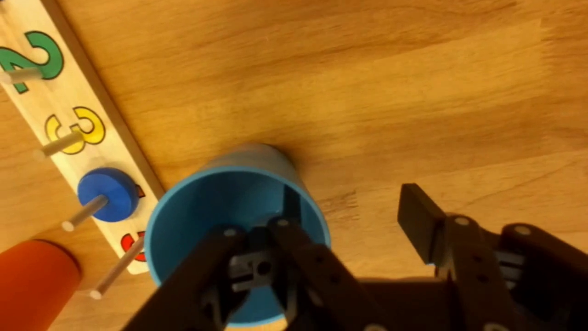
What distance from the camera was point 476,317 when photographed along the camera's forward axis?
0.072 metres

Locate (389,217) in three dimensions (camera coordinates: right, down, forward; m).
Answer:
(0.064, 0.034, 0.226)

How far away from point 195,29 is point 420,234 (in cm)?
16.2

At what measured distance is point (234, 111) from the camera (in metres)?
0.209

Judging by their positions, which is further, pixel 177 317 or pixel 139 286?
pixel 139 286

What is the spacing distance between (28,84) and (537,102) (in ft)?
0.973

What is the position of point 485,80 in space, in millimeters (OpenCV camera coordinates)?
(105, -48, 185)

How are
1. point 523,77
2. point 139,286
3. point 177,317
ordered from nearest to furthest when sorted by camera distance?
point 177,317
point 523,77
point 139,286

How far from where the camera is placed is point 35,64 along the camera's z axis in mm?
200

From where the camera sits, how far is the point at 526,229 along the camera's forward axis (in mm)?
117

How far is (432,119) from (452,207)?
6.1cm

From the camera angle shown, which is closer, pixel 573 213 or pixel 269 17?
pixel 269 17

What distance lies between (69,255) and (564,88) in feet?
1.170

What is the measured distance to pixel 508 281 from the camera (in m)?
0.115

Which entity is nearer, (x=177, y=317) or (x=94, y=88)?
(x=177, y=317)

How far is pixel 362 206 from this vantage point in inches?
8.84

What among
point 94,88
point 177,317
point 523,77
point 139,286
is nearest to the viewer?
point 177,317

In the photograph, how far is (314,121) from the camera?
0.675 feet

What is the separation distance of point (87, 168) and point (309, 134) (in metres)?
0.149

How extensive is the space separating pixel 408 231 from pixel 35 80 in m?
0.229

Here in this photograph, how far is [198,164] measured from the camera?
0.227 metres

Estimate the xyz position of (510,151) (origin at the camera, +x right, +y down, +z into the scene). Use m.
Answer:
(0.127, -0.010, 0.199)

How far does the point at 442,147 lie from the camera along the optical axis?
20.3cm
